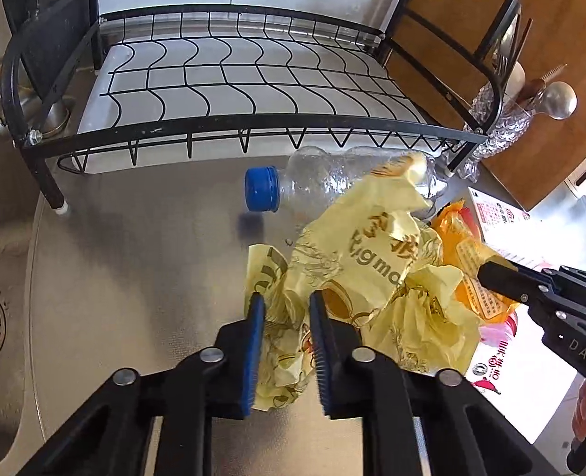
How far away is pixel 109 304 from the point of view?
0.153 metres

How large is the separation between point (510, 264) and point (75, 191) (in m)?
0.327

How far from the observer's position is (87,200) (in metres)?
0.181

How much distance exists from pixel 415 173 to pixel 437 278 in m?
0.051

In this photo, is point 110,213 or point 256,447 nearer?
point 256,447

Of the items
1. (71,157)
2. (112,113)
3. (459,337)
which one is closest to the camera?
(459,337)

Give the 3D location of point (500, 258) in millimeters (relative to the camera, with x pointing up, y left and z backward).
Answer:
(-15, -141, -157)

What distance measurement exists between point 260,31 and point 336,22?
113 mm

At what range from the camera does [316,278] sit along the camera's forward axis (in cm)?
11.2

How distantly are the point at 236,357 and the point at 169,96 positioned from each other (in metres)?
0.215

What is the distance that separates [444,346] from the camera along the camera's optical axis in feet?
0.385

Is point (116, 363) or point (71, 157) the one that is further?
point (71, 157)

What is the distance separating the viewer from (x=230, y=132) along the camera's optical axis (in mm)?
192

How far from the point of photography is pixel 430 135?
0.209 meters

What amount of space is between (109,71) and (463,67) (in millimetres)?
427

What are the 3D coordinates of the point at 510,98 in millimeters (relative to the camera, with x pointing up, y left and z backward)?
(164, -262, -239)

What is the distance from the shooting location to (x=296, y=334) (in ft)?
0.379

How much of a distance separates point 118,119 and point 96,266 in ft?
0.364

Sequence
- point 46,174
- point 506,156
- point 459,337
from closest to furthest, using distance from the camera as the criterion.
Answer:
point 459,337 < point 46,174 < point 506,156

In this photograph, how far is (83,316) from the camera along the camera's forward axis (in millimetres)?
143

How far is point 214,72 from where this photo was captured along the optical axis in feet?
0.771

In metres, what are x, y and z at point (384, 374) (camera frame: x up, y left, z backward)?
(-0.037, -0.025, -0.069)

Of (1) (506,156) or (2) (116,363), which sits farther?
(1) (506,156)
